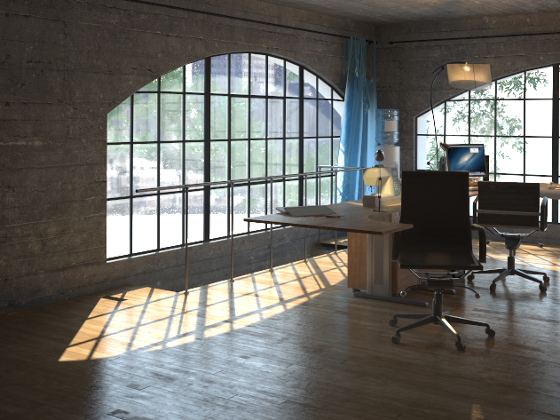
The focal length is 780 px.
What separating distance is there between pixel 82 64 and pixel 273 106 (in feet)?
112

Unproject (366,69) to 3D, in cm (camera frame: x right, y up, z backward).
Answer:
(106, 170, -939)

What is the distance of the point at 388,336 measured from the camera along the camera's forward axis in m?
4.98

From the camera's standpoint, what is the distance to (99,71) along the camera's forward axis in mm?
6037

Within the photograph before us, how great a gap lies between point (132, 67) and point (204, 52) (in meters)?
0.90

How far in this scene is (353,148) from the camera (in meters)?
8.86

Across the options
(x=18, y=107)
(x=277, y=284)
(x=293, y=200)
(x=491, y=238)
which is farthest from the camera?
(x=293, y=200)

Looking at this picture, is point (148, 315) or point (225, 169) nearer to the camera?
point (148, 315)

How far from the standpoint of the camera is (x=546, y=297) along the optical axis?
6.00 metres

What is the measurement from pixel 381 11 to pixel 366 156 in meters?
1.74

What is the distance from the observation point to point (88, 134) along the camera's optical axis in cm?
600

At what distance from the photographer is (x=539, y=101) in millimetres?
22916

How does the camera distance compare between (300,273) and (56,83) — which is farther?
(300,273)

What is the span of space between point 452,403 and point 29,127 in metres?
3.47

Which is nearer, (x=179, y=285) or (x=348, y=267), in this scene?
(x=348, y=267)

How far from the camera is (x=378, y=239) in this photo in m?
5.89

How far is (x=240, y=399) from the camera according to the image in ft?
12.8

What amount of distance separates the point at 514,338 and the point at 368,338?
2.95 feet

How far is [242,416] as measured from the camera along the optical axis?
3.68 meters

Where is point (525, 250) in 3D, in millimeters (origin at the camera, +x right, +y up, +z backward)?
(2533, -417, -8103)

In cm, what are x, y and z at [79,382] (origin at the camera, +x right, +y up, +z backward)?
(-102, -87, -415)

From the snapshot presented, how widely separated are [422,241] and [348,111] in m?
3.95

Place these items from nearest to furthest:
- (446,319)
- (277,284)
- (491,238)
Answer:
(446,319) → (277,284) → (491,238)
